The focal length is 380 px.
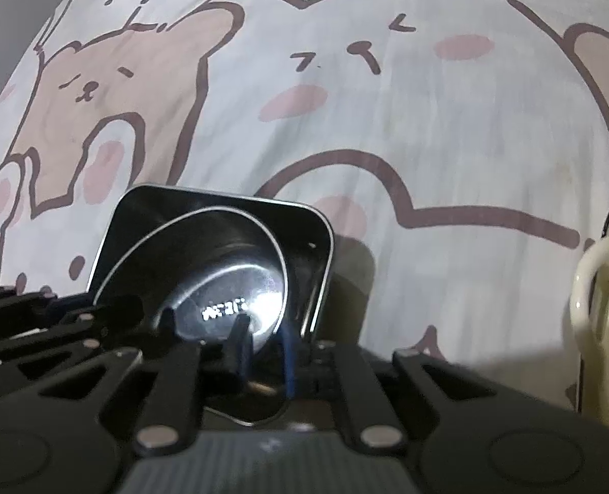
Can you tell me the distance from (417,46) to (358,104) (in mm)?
73

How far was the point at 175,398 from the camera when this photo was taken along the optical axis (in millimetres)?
66

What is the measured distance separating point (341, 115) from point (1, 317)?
9.36 inches

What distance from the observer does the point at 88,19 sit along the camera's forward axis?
409 mm

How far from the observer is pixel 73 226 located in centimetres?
27.9

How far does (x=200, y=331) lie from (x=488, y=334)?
153mm

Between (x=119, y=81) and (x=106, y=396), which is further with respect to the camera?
(x=119, y=81)

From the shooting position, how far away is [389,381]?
0.082 metres

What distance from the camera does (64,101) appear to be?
346mm

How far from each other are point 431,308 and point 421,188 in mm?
71

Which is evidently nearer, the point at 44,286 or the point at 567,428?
the point at 567,428

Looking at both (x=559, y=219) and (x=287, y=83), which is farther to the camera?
(x=287, y=83)

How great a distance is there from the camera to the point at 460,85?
0.754 ft

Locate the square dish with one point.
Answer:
(310, 242)

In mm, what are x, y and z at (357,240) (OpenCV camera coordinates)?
(30, -4, 216)

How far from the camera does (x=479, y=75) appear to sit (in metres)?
0.229

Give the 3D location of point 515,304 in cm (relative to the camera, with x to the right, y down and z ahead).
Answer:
(11.6, 3.1, 18.3)

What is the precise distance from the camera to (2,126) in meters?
0.384
